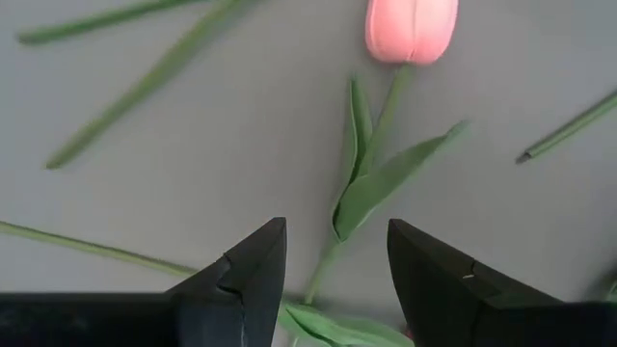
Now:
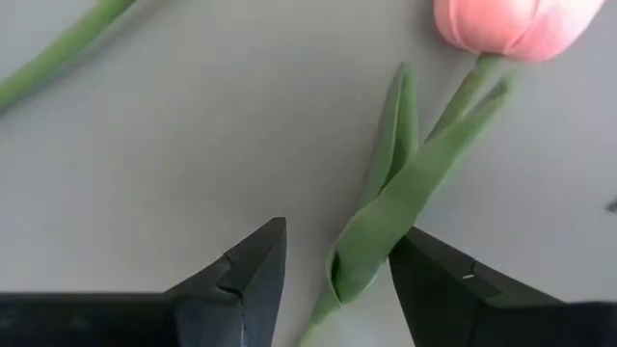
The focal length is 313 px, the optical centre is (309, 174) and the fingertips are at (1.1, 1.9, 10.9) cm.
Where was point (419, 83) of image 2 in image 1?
[363, 81]
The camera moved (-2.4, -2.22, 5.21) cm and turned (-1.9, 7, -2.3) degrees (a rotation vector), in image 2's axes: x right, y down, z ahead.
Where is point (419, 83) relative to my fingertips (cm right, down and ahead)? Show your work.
In image 1: (363, 81)
Lens distortion: small
Without the rotation = (363, 81) rotated by (1.9, -7, 2.3) degrees = (328, 72)
Disparity in x = 328 − 419 = -91 px
Pixels from centre = 328 − 309 = 19 px
Depth = (focal length × move right − pixels from centre × move ahead) / disparity = (313 × (-2.4) − 19 × 5.21) / (-91) = (-751.2 − 98.99) / (-91) = -850.19 / (-91) = 9.3 cm
Right of the camera = (x − centre x) × depth / focal length = (419 − 309) × 9.3 / 313 = 3.3 cm
Down from the camera = (y − centre y) × depth / focal length = (83 − 174) × 9.3 / 313 = -2.7 cm
From the fingertips = (right, down, depth) − fingertips = (3.3, -2.7, 9.3) − (1.1, 1.9, 10.9) = (2.2, -4.6, -1.6) cm
Between the fingers? no
